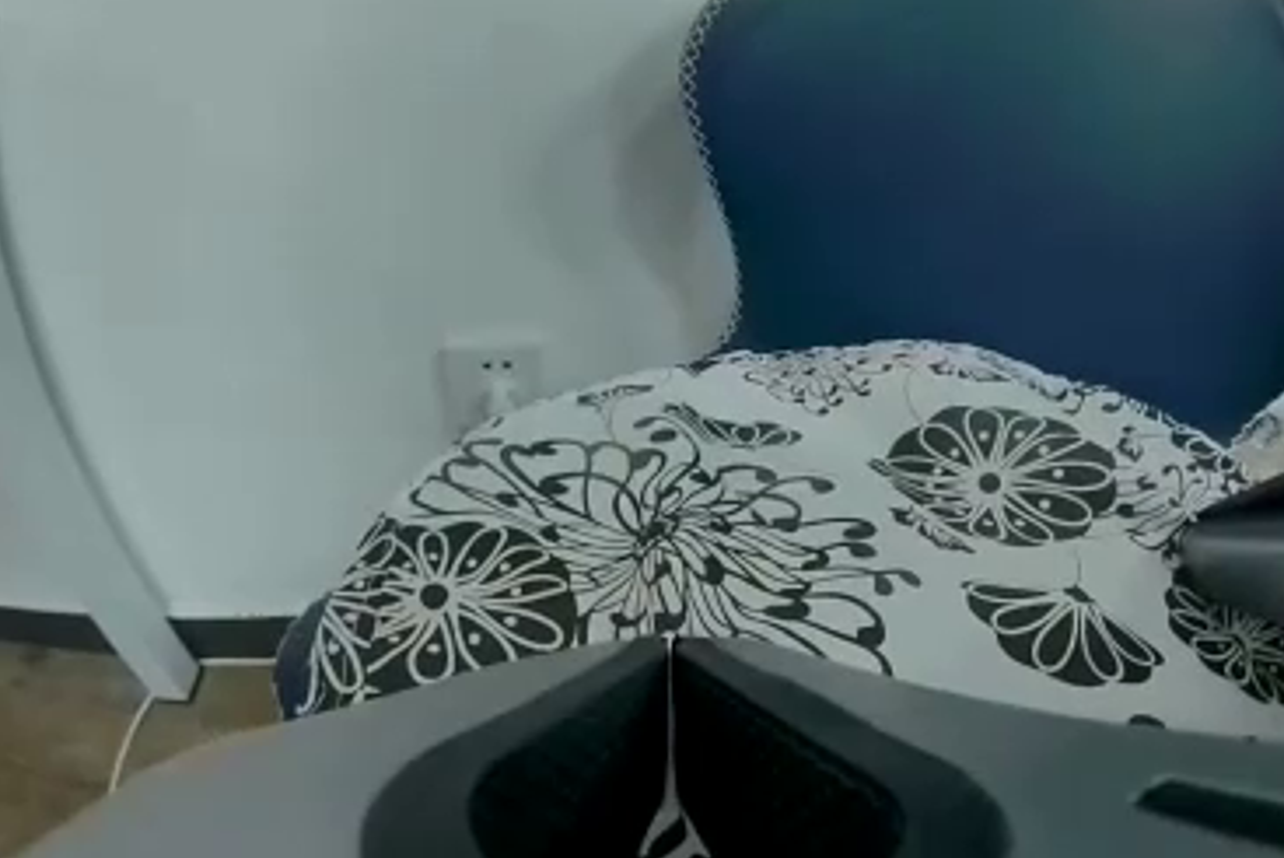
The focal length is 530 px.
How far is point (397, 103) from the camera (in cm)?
33.2
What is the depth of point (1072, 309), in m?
0.305
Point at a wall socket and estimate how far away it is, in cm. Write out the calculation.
Location: (488, 372)
Endpoints: (442, 385), (540, 385)
Size in pixels = 540 − 442 = 98 px
True size ≈ 8.3 cm
Distance from the camera = focal length × true size / size in pixels = 530 × 8.3 / 98 = 44.9 cm
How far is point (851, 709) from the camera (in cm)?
7.3
